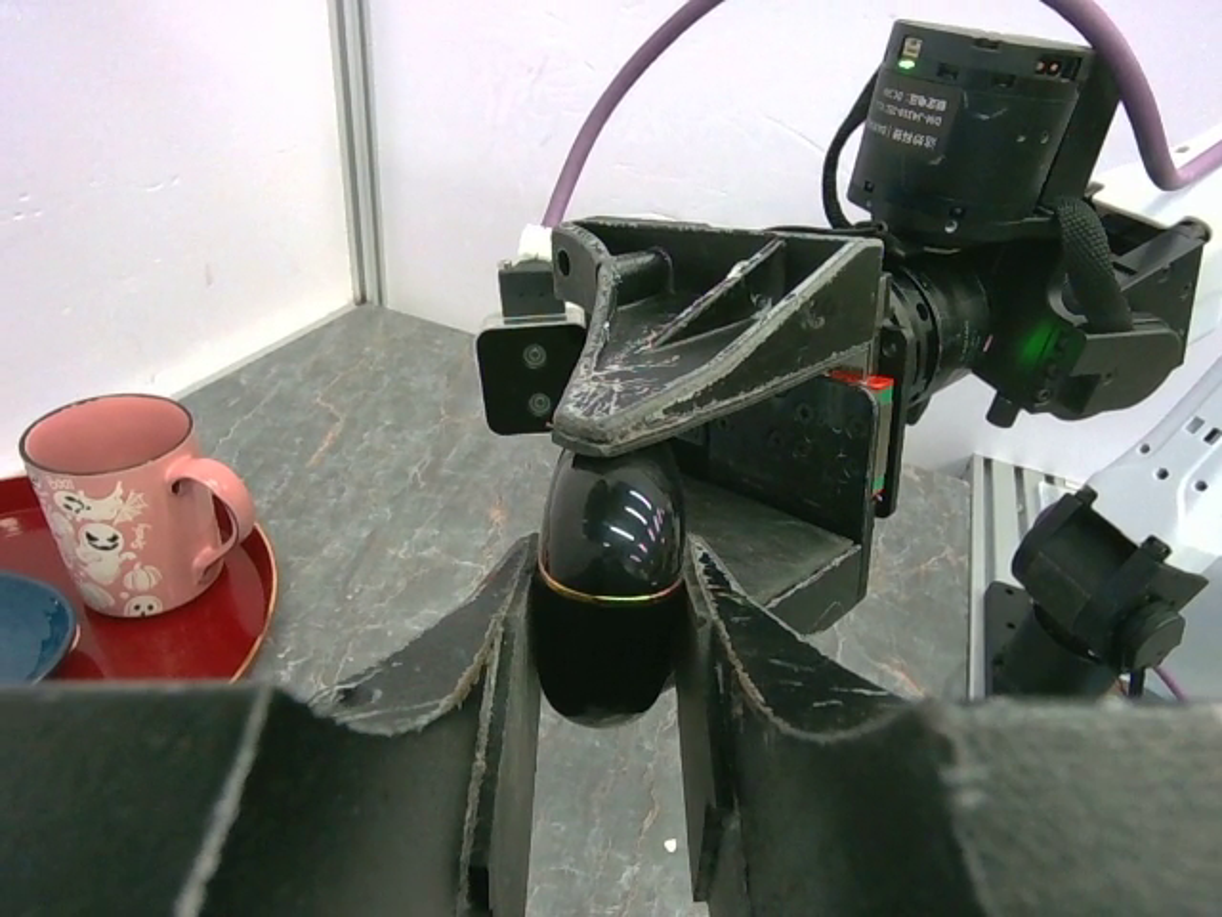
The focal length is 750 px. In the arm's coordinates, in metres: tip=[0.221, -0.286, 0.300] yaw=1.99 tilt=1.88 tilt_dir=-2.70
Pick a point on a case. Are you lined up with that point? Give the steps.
Case: at (608, 640)
Spot straight below the gripper: (613, 554)
Gap right in the picture ~ -0.001 m
Gap up in the picture ~ -0.034 m
Picture right, in the arm's axes = (cos(yaw), sin(yaw)) = (cos(1.99), sin(1.99)) = (-0.407, 0.913)
Picture up, in the arm's axes = (-sin(yaw), cos(yaw)) = (-0.913, -0.407)
Move = gap right * picture right + gap up * picture up = -0.001 * (-0.407, 0.913) + (-0.034) * (-0.913, -0.407) = (0.031, 0.013) m
New position = tip + move = (0.221, -0.286) + (0.031, 0.013) = (0.252, -0.273) m
Distance to move = sqrt(0.031**2 + 0.013**2) = 0.034 m
Lined up (within 0.02 m)? 0.034 >= 0.02, so no
